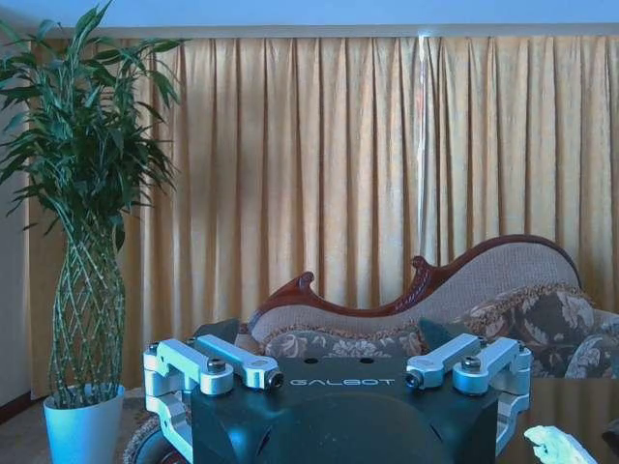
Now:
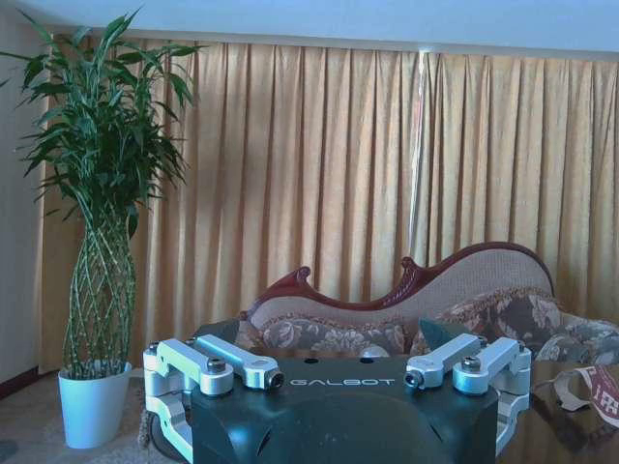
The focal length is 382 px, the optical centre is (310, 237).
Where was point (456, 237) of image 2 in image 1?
[468, 232]
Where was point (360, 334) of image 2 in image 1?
[371, 344]
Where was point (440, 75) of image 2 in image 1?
[442, 61]
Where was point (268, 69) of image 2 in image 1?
[259, 63]
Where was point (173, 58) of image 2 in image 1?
[157, 56]
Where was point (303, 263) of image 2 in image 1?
[306, 268]
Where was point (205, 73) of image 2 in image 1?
[192, 72]
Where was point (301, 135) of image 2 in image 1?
[297, 132]
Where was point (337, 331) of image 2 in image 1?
[345, 341]
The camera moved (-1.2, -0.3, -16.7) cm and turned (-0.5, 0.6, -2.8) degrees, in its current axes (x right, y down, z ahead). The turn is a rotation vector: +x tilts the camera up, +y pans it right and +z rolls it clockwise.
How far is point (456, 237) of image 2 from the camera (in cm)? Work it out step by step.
Same point in image 1: (468, 232)
Lens distortion: small
Corrected for the turn = (468, 232) rotated by (0.5, -0.6, 2.8) degrees = (463, 236)
Disparity in x = 463 − 456 = 7 px, too small to triangulate
Depth by eye ≈ 267.2 cm
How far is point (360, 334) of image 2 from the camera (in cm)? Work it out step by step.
Same point in image 1: (371, 344)
Lens distortion: small
Corrected for the turn = (371, 344) rotated by (0.5, -0.6, 2.8) degrees = (362, 343)
Disparity in y = 343 − 334 = 9 px, too small to triangulate
Depth by eye ≈ 182.7 cm
